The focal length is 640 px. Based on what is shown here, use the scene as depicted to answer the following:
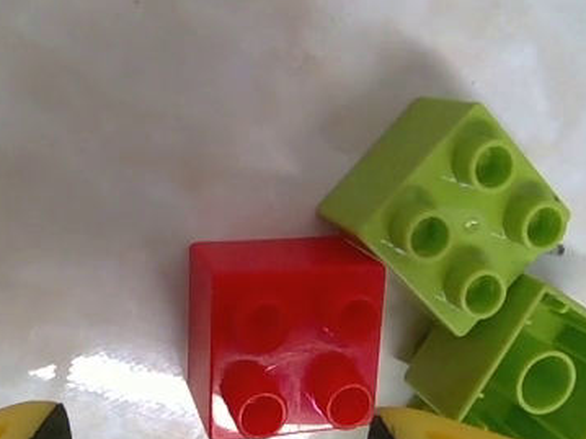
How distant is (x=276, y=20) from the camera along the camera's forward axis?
117mm

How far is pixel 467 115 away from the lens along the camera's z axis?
116mm

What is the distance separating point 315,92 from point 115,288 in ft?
0.174

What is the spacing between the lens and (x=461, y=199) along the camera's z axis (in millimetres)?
117

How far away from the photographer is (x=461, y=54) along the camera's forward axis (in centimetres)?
13.2

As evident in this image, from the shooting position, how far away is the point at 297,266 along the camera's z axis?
4.39 inches

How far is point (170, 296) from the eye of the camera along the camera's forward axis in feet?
0.402

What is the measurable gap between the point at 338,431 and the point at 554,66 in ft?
0.296

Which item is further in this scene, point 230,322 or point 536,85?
point 536,85

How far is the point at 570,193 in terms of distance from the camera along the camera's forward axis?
14.9cm

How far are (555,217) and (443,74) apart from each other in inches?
1.38

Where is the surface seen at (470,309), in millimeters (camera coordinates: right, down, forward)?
(31, 16, 118)

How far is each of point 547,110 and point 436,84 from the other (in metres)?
0.028

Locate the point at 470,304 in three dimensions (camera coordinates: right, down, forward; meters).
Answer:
(0.031, 0.015, 0.119)

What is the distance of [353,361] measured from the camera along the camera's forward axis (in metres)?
0.117

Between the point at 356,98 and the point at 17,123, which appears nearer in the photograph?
the point at 17,123

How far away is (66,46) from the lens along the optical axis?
0.105m

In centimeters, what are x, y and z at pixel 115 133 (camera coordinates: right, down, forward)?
(-3.2, -1.5, 11.2)

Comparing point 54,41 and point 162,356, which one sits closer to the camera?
point 54,41

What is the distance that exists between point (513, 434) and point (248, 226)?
6.9 cm

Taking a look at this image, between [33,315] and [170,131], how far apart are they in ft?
0.139
